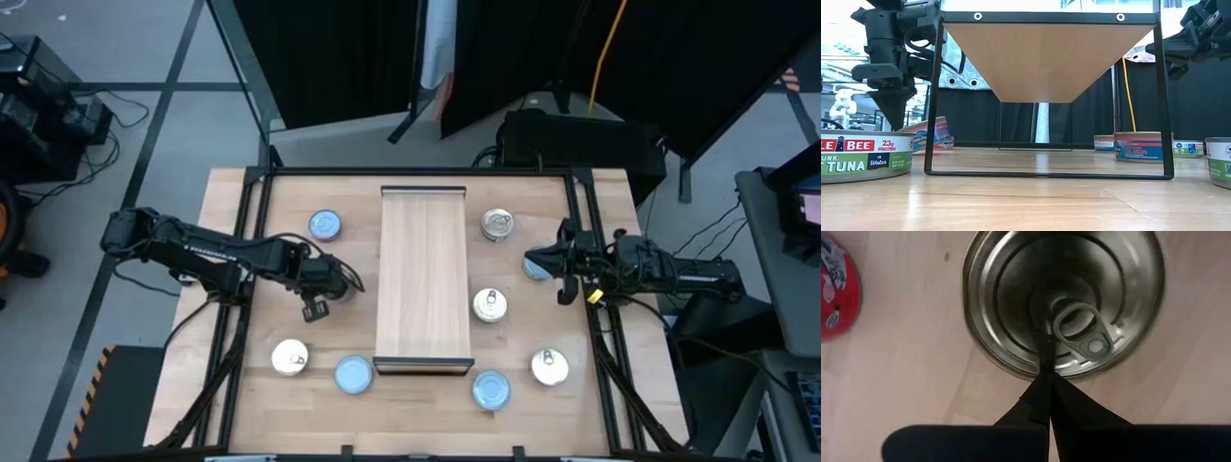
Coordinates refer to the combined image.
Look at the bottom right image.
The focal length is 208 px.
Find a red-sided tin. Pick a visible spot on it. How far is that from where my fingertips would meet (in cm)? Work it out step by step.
Where the fingertips would meet: pixel (1046, 385), depth ≈ 11.0 cm
Red-sided tin: pixel (836, 289), depth ≈ 13.1 cm
Forward = object depth - fingertip depth = 13.1 - 11.0 = 2.1 cm
Right of the fingertips ≈ -13.2 cm
Down from the fingertips ≈ -5.7 cm
Straight-line distance = √(forward² + right² + down²) = √(2.1² + (-13.2)² + (-5.7)²) = 14.5 cm
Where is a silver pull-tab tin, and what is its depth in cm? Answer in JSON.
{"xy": [1064, 295], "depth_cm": 13.4}
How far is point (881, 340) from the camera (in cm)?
15.3
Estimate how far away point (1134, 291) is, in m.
0.132
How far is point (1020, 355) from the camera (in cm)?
14.6
